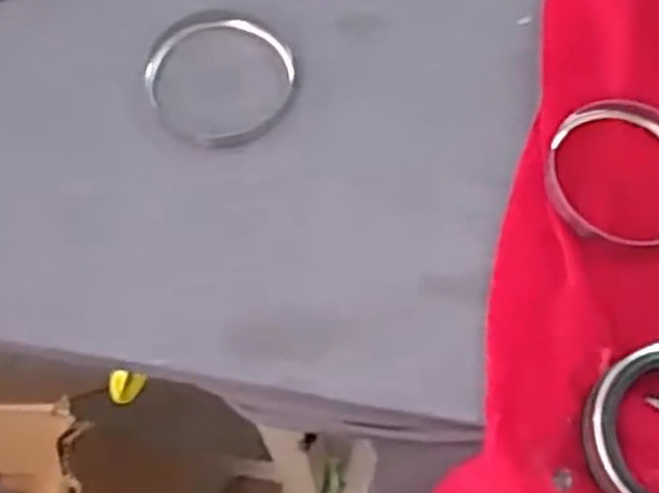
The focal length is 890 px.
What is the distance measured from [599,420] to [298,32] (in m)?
0.236

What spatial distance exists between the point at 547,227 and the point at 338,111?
0.383 feet

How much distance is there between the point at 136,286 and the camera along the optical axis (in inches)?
16.09

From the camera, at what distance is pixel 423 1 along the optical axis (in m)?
0.454

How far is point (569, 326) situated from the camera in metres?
0.377

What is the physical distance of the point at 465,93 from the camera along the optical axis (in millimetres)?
434

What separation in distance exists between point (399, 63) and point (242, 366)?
0.547ft

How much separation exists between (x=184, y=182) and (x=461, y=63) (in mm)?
148

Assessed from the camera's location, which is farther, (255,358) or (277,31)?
(277,31)

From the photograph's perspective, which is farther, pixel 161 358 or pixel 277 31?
pixel 277 31

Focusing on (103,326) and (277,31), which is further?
(277,31)

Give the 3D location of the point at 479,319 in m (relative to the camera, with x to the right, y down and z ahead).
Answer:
(0.067, 0.032, 0.396)

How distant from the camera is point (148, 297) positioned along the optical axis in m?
0.407

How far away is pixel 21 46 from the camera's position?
45.2 cm

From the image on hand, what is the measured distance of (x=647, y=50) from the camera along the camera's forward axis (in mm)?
427

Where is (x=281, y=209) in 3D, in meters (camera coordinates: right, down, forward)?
(-0.022, -0.018, 0.424)

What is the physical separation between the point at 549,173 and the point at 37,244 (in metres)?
0.234

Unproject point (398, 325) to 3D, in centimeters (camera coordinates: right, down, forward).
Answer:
(3.1, 3.5, 40.2)

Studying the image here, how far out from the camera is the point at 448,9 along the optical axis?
452mm

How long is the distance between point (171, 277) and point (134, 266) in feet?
0.057

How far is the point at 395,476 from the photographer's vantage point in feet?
1.883
